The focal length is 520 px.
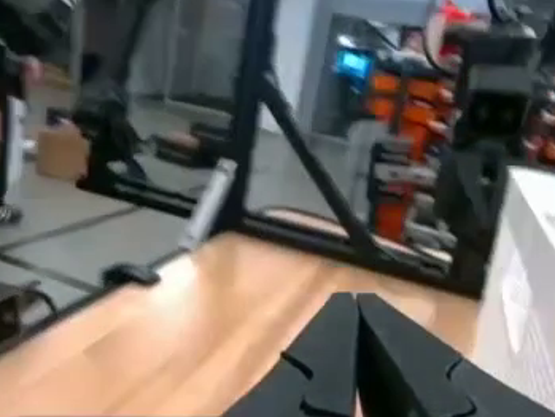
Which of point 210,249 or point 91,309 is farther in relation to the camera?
point 210,249

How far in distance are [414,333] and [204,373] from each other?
0.385 metres

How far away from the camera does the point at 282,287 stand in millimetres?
634

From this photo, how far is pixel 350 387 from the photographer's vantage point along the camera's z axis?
6.5 centimetres

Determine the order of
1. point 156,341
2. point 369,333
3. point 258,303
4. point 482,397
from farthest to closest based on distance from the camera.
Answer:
point 258,303 > point 156,341 > point 369,333 > point 482,397

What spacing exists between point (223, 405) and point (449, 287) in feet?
1.378

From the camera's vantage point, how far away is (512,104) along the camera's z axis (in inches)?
15.06

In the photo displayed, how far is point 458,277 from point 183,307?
383mm

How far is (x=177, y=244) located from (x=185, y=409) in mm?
350

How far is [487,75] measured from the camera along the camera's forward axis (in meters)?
0.394

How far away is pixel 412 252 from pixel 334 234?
12.2cm

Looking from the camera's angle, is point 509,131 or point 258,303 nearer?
point 509,131

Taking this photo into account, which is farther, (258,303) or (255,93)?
(255,93)

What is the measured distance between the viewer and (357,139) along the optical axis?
2.714 meters

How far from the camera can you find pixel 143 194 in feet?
2.873

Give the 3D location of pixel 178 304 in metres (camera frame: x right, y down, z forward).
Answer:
(-0.103, 0.102, 0.546)

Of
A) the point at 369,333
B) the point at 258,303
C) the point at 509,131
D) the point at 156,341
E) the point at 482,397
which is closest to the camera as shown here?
the point at 482,397

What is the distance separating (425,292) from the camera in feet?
2.276

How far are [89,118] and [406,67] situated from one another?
197.4 centimetres

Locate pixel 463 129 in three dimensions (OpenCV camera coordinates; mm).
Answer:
(149, -63, 407)

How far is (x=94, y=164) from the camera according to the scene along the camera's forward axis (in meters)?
0.871

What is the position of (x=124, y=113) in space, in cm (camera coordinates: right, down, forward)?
(-24.8, -15.4, 85.7)

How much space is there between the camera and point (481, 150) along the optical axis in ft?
1.300
